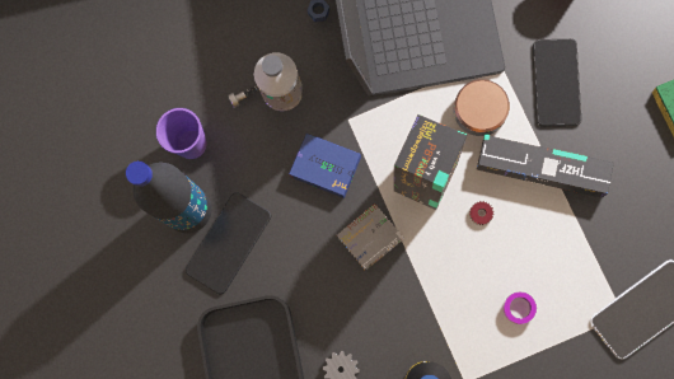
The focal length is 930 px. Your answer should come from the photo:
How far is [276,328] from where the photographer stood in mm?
1428

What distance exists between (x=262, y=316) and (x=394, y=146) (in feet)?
1.107

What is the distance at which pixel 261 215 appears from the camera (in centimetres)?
145.6

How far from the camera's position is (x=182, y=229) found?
1423mm

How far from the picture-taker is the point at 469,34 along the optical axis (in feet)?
4.871

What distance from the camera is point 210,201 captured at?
1.473 metres

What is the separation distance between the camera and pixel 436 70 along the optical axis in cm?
147.7

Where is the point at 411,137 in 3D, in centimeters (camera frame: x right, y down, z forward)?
(10.2, -7.0, 127.0)

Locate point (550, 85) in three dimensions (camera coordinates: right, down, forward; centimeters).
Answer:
(33.4, -16.3, 146.6)

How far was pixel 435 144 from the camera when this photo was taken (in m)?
1.266

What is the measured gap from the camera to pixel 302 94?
1491mm

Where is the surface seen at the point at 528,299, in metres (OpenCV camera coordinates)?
(0.286, 0.165, 1.398)

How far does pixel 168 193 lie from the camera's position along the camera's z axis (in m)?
1.257
